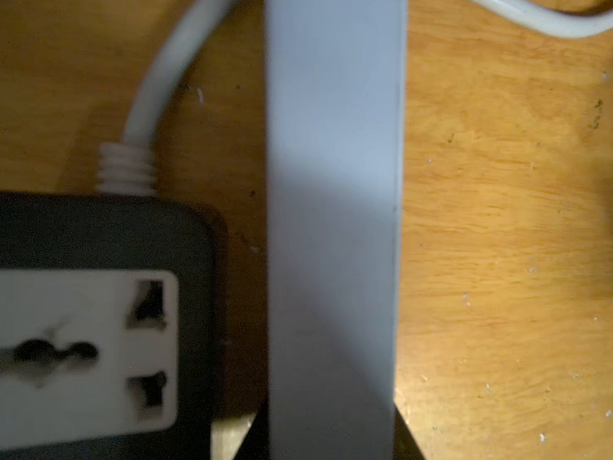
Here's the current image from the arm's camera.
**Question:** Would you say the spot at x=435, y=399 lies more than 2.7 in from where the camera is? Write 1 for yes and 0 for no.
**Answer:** 1

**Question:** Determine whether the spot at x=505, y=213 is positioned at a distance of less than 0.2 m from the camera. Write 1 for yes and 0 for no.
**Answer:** 1

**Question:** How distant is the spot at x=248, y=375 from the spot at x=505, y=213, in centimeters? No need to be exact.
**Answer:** 12 cm

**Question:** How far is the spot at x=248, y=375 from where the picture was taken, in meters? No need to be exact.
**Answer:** 0.09 m

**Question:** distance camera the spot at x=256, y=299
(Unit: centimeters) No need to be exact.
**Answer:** 9 cm

